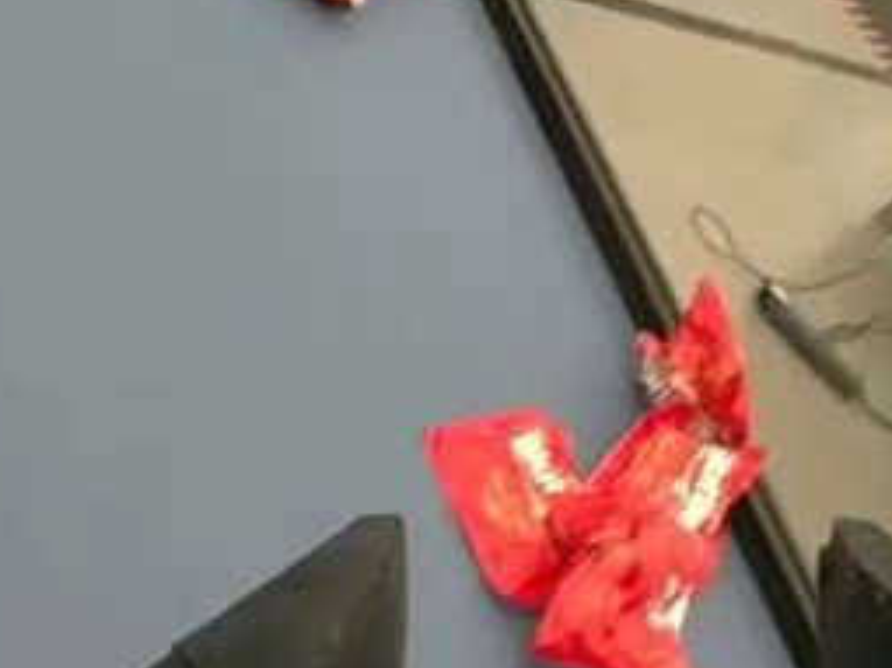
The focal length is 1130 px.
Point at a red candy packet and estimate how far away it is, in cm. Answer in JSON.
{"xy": [690, 361], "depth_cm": 53.4}
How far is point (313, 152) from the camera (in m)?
0.52
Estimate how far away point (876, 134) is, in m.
3.17
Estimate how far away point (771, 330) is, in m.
2.28
